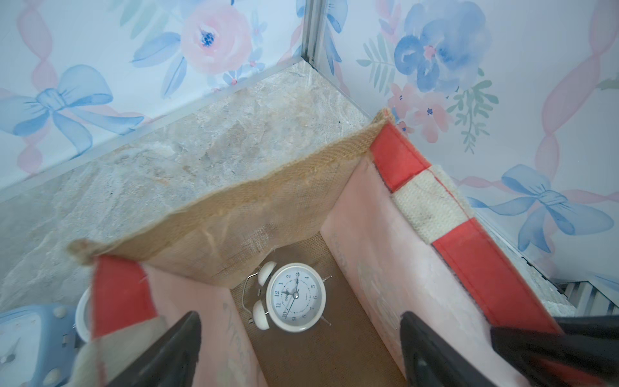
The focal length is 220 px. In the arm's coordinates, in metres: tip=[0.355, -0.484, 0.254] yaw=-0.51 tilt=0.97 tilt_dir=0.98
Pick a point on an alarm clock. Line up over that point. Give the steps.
Alarm clock: pixel (296, 296)
Spot straight below the gripper: (286, 320)
Offset right in the picture ~ 0.012 m
Offset up in the picture ~ 0.025 m
Picture right, in the arm's axes = (cos(yaw), sin(yaw)) = (cos(-0.51), sin(-0.51)) = (0.873, -0.488)
Picture up, in the arm's axes = (-sin(yaw), cos(yaw)) = (0.488, 0.873)
Move = offset right * picture right + offset up * picture up = 0.012 * (0.873, -0.488) + 0.025 * (0.488, 0.873) = (0.023, 0.016) m
Target = tip + move = (0.355, -0.484) + (0.023, 0.016) = (0.378, -0.468) m
Length of the move = sqrt(0.023**2 + 0.016**2) = 0.028 m
Lined up before the move (within 0.02 m)? 0.028 >= 0.02, so no
